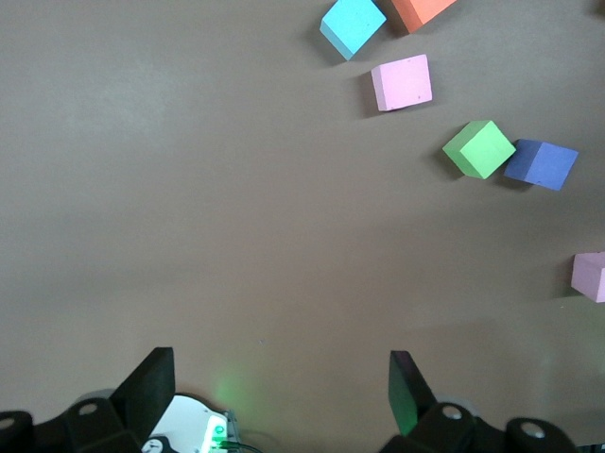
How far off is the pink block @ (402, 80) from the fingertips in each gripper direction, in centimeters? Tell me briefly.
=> Travel 14.0 centimeters to the right, 23.5 centimeters up and 35.0 centimeters forward.
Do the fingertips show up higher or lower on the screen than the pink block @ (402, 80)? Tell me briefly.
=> The fingertips are lower in the photo.
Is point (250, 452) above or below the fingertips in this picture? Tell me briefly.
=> In the picture, point (250, 452) is below the fingertips.
